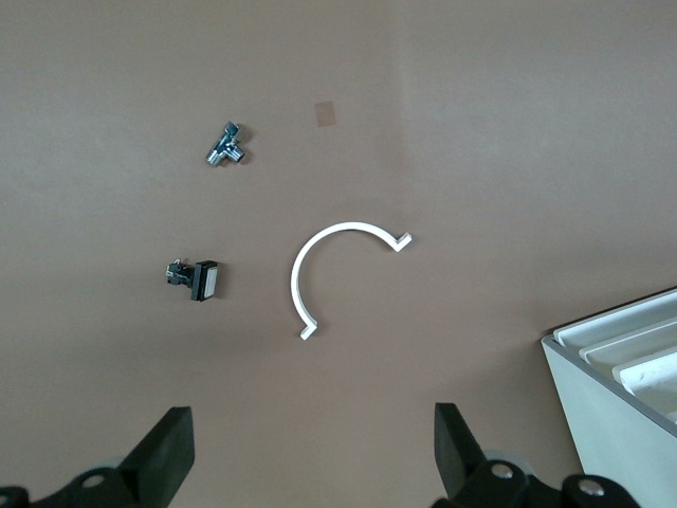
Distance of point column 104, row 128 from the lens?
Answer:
Roughly 52.7 centimetres.
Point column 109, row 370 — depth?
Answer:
Roughly 57.7 centimetres.
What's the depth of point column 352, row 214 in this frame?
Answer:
It's about 54.4 centimetres away.
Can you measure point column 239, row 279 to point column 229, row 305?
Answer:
I'd say 3.9 centimetres.
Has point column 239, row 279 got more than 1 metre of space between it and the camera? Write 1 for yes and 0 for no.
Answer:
0
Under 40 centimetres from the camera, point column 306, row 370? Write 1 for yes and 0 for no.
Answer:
0
